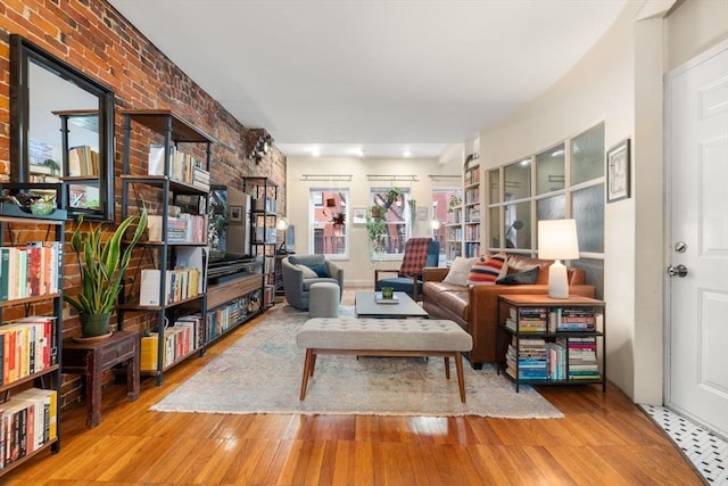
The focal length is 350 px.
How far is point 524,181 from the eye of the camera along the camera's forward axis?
422 cm

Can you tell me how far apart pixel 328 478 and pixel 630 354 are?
6.80 ft

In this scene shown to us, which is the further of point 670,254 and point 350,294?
point 350,294

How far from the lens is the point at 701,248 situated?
200 cm

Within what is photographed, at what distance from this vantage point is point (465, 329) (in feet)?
9.40

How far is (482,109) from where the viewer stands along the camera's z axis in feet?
13.6

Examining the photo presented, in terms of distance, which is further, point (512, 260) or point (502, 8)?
point (512, 260)

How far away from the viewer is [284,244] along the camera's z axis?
21.3 ft

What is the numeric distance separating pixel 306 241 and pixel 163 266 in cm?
506

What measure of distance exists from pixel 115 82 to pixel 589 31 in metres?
3.42

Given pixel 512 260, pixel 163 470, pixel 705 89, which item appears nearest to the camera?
pixel 163 470

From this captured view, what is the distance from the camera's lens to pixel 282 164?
716cm

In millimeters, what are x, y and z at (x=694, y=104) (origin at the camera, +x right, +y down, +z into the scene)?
(1917, -805, 2041)

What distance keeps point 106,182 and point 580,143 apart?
376 cm

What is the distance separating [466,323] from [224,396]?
1866 mm

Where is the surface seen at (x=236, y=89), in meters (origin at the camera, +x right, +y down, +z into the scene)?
(-1.33, -1.59, 3.65)

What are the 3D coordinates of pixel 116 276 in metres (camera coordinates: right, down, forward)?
(-1.73, 0.23, 2.45)

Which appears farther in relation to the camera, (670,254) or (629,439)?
(670,254)

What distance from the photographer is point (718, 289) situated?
6.20ft

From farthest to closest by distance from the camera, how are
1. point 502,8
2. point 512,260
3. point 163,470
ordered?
point 512,260
point 502,8
point 163,470

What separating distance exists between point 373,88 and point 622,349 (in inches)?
121

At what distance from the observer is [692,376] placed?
6.71ft

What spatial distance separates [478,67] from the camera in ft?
10.3
